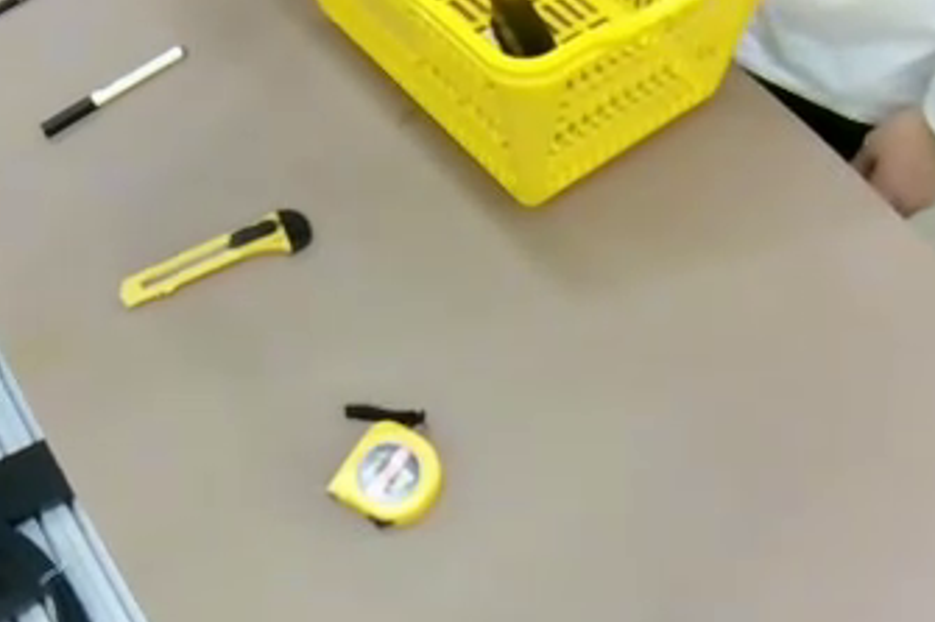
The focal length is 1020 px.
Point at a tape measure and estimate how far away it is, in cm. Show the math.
Pixel: (392, 478)
Edges: (350, 458), (443, 478)
Apparent span = √((443 − 350)² + (478 − 458)²) = 95 px
Actual span ≈ 5.9 cm
Distance = focal length × actual span ÷ apparent span = 1020 × 5.9 ÷ 95 = 63.3 cm
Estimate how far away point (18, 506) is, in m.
0.82
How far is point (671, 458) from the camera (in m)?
0.62
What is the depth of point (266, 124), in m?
0.76
